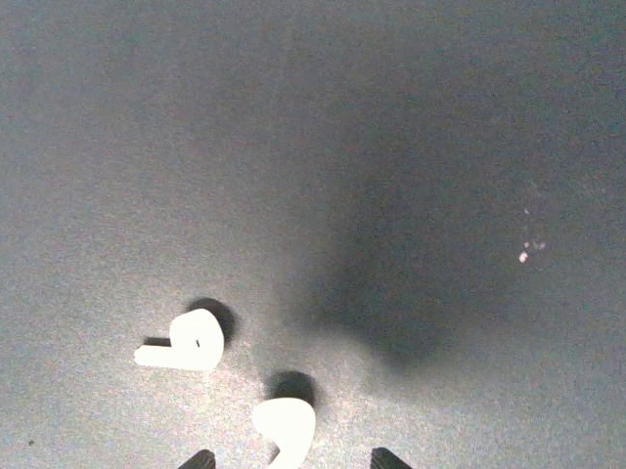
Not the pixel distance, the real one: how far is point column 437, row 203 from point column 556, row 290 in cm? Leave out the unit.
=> 4
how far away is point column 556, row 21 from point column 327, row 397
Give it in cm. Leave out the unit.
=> 12
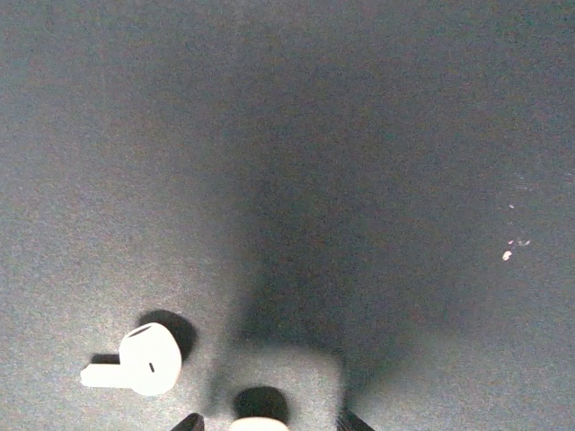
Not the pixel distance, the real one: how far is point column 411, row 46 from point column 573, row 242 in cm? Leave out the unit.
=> 6
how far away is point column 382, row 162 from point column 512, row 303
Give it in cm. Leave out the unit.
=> 5
